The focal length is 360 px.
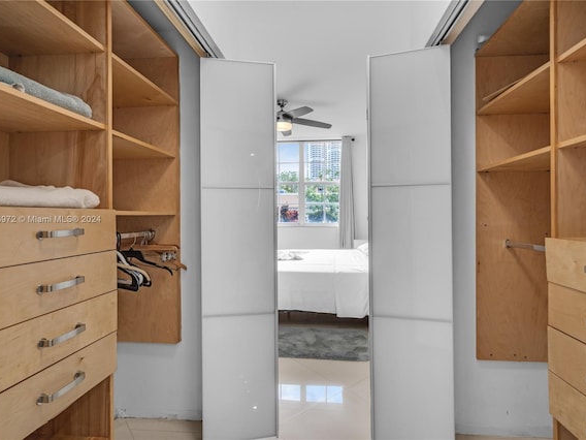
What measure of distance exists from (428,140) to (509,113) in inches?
20.8

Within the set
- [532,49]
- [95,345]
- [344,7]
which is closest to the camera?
[95,345]

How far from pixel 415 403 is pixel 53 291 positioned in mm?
1867

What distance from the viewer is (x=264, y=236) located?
7.16 feet

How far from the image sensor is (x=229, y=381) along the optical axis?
2130 millimetres

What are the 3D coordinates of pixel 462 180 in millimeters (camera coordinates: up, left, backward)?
(237, -1016, -2127)

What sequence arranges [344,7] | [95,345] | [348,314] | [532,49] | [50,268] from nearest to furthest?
[50,268] < [95,345] < [532,49] < [344,7] < [348,314]

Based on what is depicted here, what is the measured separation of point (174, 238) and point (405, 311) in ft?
4.79

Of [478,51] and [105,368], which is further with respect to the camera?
[478,51]

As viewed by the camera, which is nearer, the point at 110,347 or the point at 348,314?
the point at 110,347

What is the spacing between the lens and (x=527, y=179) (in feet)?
6.74

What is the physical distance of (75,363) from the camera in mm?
1195

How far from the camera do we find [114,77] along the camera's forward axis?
175 cm

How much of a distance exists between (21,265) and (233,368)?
1.44 metres

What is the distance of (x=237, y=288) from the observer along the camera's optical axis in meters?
2.16

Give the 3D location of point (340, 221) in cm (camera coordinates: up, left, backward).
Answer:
(-3, -89, -663)

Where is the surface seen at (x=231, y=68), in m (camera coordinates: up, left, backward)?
(0.90, 0.36, -2.14)

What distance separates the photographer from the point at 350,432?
2133 mm

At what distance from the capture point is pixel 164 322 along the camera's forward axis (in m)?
2.26

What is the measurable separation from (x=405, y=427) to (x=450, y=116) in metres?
1.78

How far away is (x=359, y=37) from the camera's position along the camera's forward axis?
2845mm

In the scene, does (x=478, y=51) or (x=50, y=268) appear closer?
(x=50, y=268)

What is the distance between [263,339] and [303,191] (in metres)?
4.90
